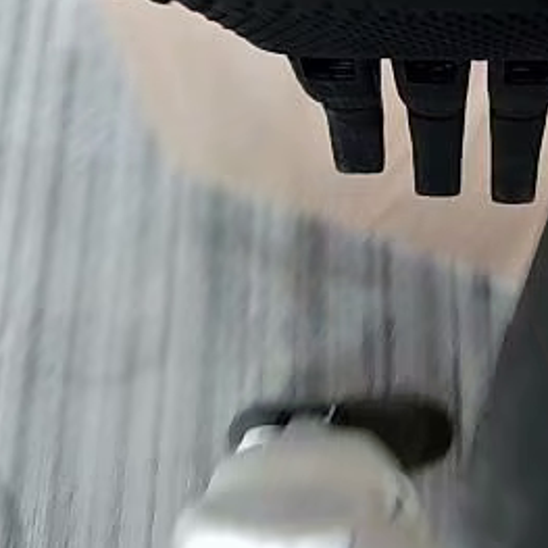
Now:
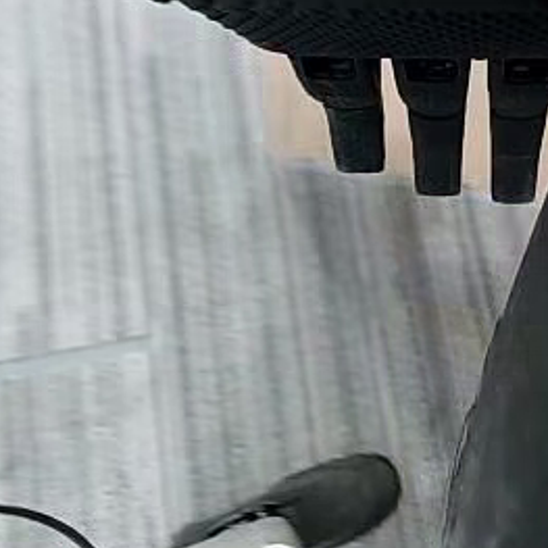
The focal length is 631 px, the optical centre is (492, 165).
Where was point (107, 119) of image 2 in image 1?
[9, 106]
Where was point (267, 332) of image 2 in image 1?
[127, 360]
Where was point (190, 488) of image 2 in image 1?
[3, 520]
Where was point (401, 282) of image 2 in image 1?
[287, 327]
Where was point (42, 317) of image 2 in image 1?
out of view
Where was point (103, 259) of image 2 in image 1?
out of view
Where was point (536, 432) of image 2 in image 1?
on the gripper
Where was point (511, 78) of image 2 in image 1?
on the gripper
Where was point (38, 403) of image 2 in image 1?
out of view
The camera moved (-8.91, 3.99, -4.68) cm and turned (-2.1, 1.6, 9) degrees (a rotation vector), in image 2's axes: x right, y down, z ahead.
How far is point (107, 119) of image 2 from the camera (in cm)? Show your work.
Match in image 1: (9, 106)
Lens distortion: small
Without the rotation = (9, 106) rotated by (2.1, -1.6, -9) degrees = (-26, 161)
Parallax in x = -26 - 107 = -133 px
Pixels from centre = -26 - 492 = -518 px
Depth = (focal length * move right - pixels from centre * move ahead) / parallax = (631 * (-8.91) - (-518) * (-4.68)) / (-133) = (-5622.21 - 2424.24) / (-133) = -8046.45 / (-133) = 60.5 cm
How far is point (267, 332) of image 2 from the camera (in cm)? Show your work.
Match in image 1: (127, 360)
Lens distortion: small
Without the rotation = (127, 360) rotated by (2.1, -1.6, -9) degrees = (141, 394)
Parallax in x = 141 - 267 = -126 px
Pixels from centre = 141 - 492 = -351 px
Depth = (focal length * move right - pixels from centre * move ahead) / parallax = (631 * (-8.91) - (-351) * (-4.68)) / (-126) = (-5622.21 - 1642.68) / (-126) = -7264.89 / (-126) = 57.7 cm
